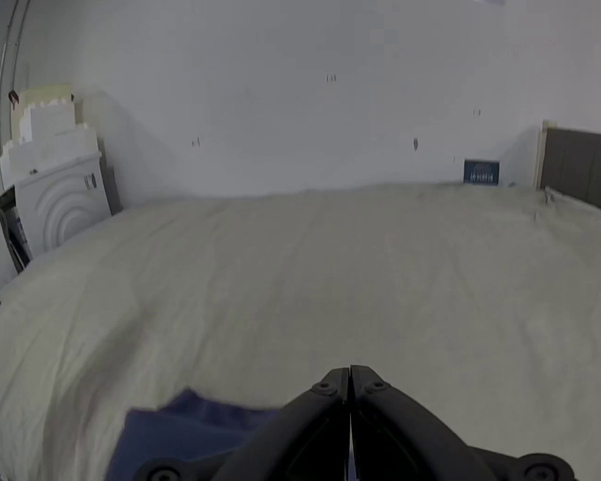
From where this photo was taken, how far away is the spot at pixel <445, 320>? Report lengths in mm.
About 294 millimeters from the camera.
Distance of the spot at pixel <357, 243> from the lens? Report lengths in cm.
53.3 centimeters.
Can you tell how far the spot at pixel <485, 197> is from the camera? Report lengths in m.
Estimated at 0.734 meters.
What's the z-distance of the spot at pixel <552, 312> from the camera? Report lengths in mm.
Close to 246 millimeters.
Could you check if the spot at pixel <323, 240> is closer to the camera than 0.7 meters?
yes
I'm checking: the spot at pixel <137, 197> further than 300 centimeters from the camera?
no
